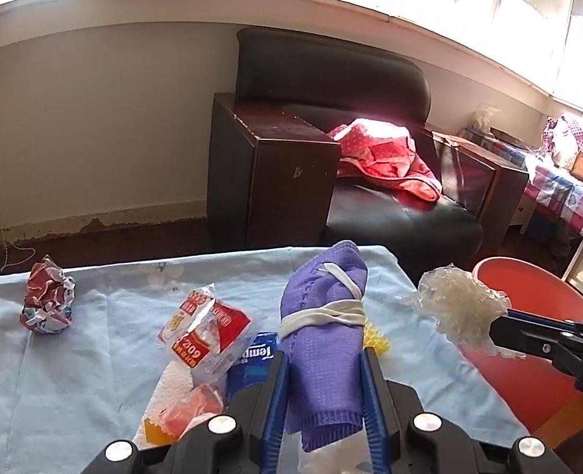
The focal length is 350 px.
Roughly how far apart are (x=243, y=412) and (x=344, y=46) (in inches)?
51.81

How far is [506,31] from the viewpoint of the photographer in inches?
57.00

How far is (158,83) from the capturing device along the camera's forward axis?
107.0 cm

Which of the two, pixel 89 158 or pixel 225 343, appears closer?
pixel 225 343

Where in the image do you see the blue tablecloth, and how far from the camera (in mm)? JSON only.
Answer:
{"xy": [48, 397], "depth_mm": 203}

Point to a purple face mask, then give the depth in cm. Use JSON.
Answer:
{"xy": [323, 336], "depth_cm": 12.4}

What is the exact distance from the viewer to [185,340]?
0.217m

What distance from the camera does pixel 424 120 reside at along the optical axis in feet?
4.247

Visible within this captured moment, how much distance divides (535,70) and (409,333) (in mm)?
2302

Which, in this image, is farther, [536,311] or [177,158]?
[177,158]

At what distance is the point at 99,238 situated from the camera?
120.8 cm

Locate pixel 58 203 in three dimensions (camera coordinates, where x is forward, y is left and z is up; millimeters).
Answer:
(1141, 927, 155)

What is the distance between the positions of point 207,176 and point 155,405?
1231 millimetres

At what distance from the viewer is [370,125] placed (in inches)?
39.29

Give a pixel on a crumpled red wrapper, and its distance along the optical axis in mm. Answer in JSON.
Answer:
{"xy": [48, 303], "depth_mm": 247}

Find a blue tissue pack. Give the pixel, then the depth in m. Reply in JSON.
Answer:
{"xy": [253, 356], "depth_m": 0.247}

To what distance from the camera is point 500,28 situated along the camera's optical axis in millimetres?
1426

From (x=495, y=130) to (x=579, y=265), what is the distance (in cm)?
92.1

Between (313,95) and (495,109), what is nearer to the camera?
(313,95)

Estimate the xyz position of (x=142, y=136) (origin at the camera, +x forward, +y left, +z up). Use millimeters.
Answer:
(1156, 553, 379)

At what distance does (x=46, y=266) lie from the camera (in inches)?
10.45
